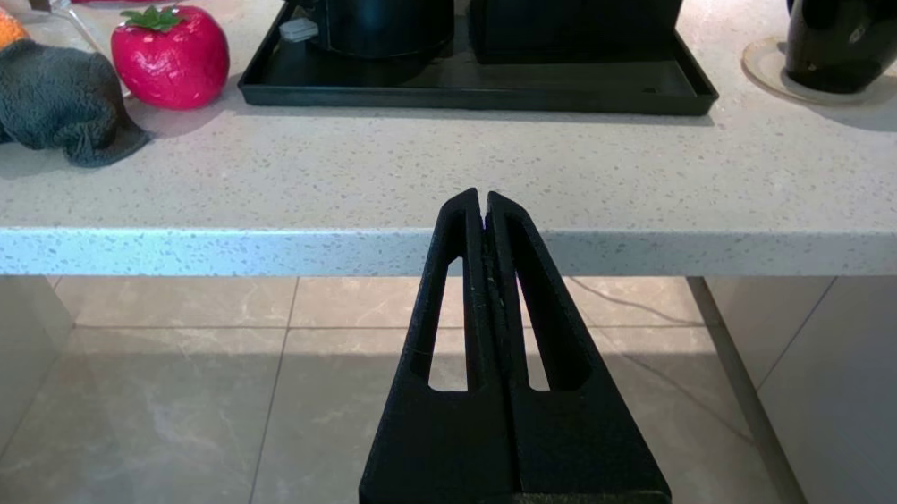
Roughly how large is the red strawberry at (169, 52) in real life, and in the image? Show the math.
Actual size ≈ 7.0 cm
Opposite edges: (168, 7), (172, 108)
Apparent size = √((172 - 168)² + (108 - 7)²) = 101 px
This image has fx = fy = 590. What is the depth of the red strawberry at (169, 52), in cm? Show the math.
Distance = focal length × actual size / apparent size = 590 × 7.0 / 101 = 40.9 cm
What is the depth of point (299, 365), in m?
1.386
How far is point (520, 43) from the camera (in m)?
0.509
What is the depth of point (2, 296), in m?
1.222
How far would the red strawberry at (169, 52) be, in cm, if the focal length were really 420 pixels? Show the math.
Distance = focal length × actual size / apparent size = 420 × 7.0 / 101 = 29.1 cm
